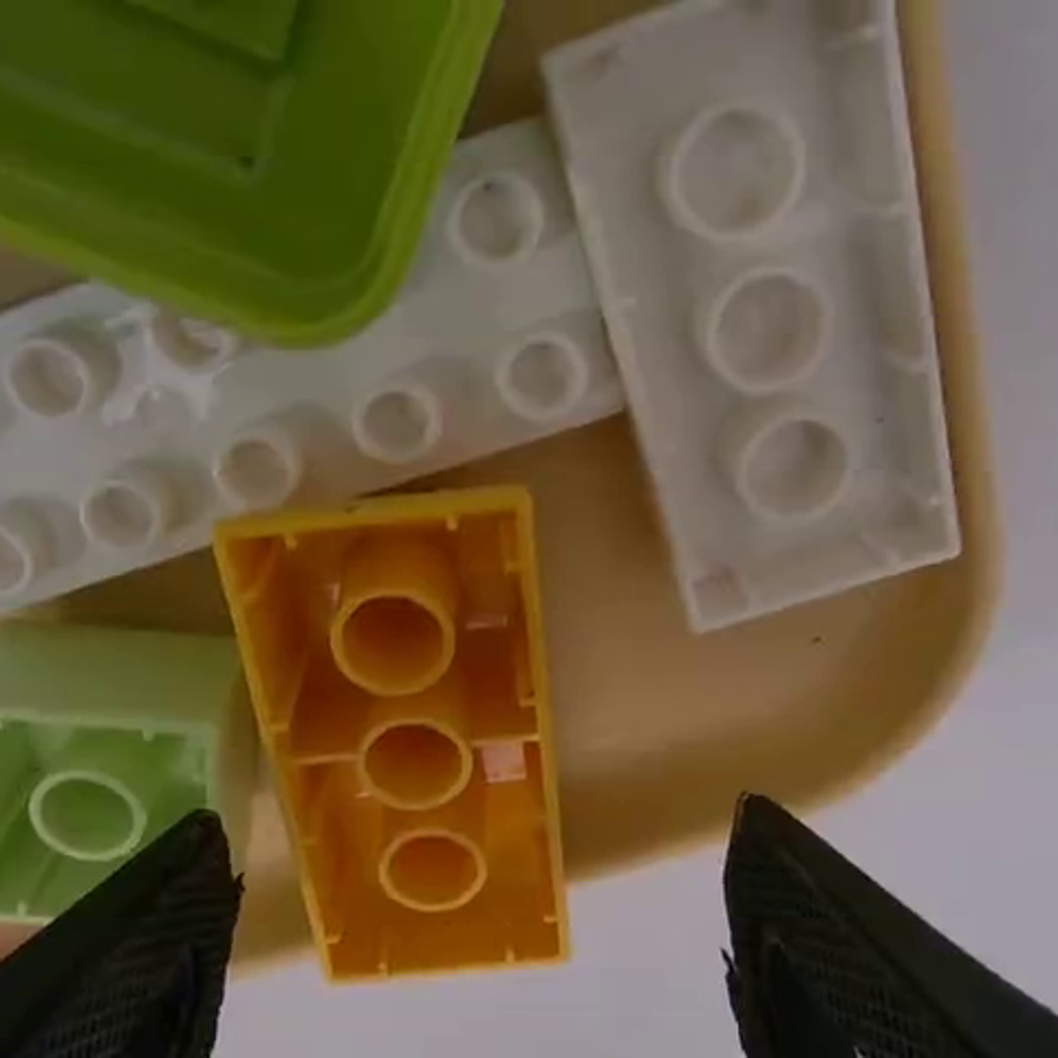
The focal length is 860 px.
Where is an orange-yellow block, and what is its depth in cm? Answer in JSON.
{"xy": [391, 627], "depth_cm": 9.7}
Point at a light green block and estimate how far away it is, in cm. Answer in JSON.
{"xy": [82, 739], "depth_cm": 9.9}
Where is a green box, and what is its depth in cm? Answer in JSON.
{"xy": [27, 142], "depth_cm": 6.0}
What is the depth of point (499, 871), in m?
0.109
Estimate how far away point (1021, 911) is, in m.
0.142
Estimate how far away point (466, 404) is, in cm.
9.4
